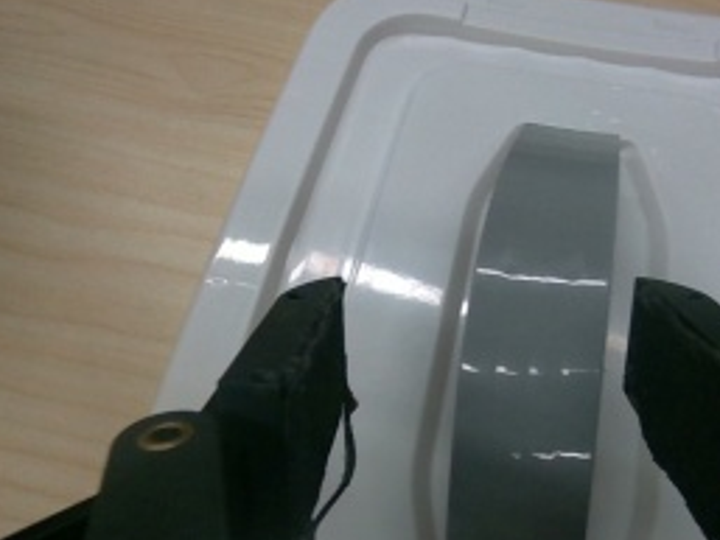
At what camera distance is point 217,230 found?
17.4 cm

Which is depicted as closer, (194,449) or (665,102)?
(194,449)

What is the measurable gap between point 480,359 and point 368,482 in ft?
0.17

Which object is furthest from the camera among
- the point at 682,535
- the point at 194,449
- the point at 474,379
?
the point at 682,535

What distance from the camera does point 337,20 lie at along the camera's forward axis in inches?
7.82

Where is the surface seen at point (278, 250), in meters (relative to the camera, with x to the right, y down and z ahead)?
(-0.021, -0.005, 0.167)

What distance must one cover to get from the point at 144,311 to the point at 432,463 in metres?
0.08

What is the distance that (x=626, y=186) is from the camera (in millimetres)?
167

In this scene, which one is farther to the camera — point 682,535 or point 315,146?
point 315,146

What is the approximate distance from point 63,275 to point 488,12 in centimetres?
15.1

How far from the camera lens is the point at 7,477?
0.488 feet

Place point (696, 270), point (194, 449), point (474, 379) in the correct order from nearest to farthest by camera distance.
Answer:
point (194, 449) → point (474, 379) → point (696, 270)

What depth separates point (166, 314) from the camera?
0.16 metres

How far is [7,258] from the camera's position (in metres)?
0.18

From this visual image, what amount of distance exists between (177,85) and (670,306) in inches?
6.54

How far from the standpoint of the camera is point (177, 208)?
17.8cm

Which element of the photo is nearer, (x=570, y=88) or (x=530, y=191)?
(x=530, y=191)

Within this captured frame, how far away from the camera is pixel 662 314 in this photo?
83mm

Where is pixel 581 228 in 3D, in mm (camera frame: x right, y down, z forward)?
(42, -8, 112)

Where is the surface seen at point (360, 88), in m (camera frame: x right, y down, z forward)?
(0.001, -0.057, 0.193)

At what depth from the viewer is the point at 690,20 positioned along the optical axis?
18.5cm

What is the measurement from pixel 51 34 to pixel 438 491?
19.1 cm

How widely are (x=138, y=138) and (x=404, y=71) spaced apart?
0.273ft
